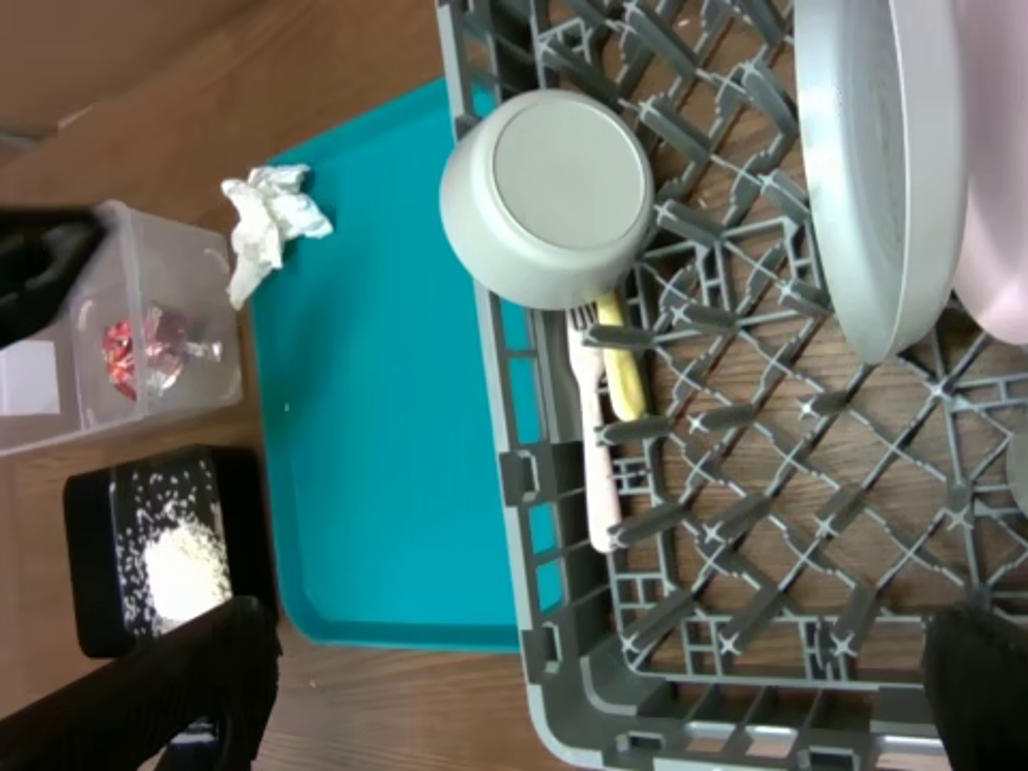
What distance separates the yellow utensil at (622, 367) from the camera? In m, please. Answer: approx. 0.409 m
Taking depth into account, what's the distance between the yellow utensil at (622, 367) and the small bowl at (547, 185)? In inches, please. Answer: approx. 4.5 in
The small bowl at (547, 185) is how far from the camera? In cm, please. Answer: approx. 34.9 cm
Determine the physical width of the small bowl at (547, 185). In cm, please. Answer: approx. 11.4 cm
